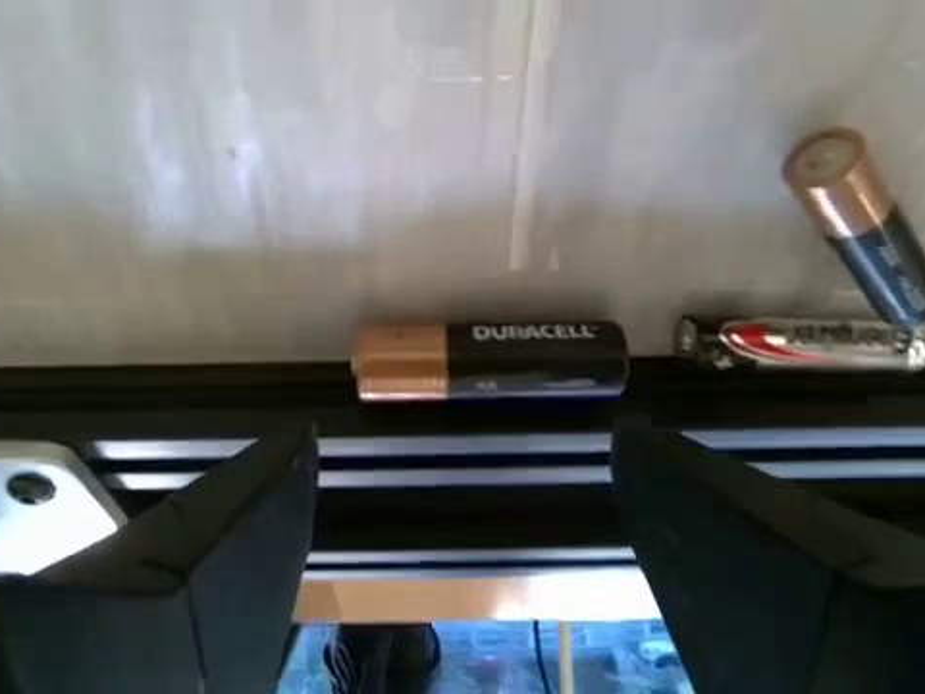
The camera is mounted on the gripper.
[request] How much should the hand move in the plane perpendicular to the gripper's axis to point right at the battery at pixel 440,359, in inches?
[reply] Left: 0.2 inches, up: 0.6 inches.
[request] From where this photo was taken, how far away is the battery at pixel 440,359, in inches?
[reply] 4.2 inches.
